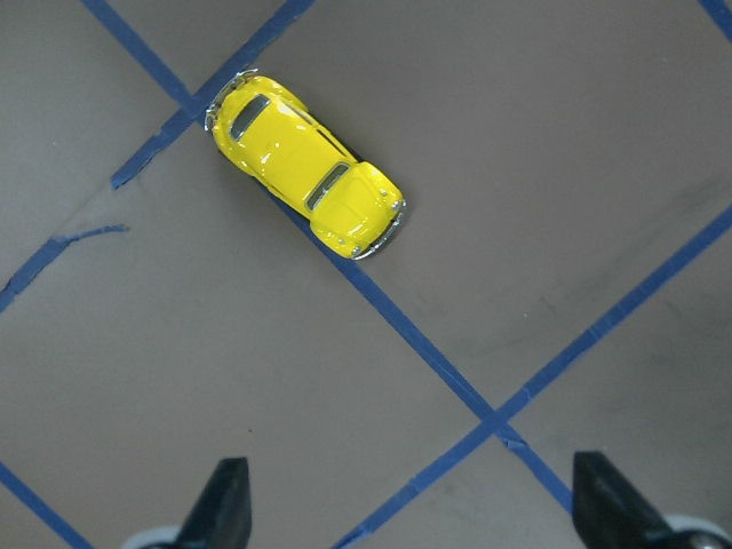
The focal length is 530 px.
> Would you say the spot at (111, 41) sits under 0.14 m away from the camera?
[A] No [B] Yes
A
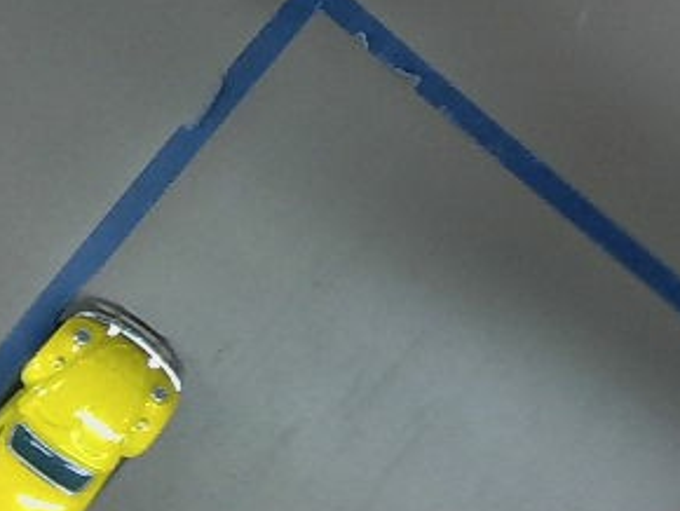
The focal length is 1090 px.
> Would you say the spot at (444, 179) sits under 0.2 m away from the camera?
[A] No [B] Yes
A
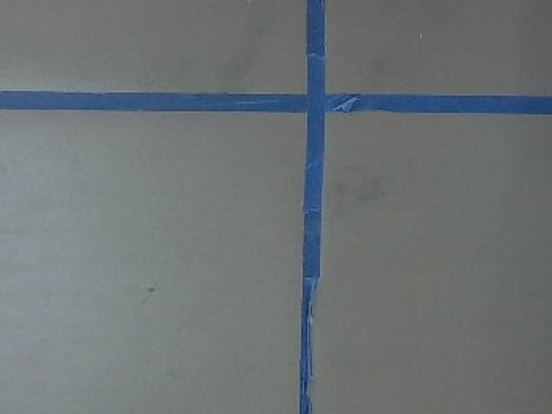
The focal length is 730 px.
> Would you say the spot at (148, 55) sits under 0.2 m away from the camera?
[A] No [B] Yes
A
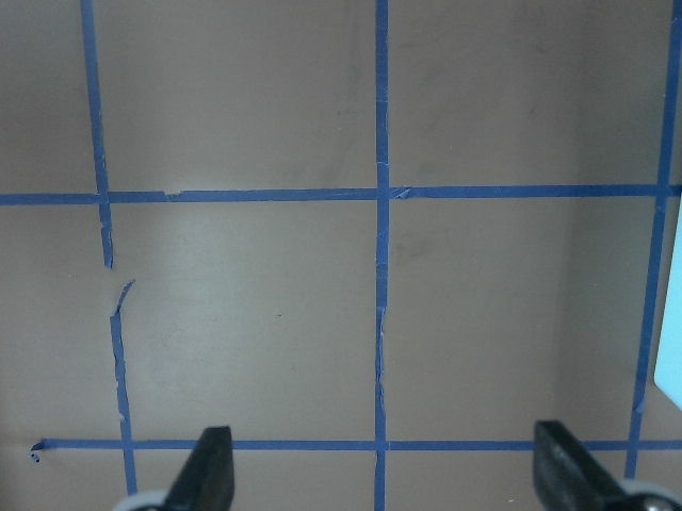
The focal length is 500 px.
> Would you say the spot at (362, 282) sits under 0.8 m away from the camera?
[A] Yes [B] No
A
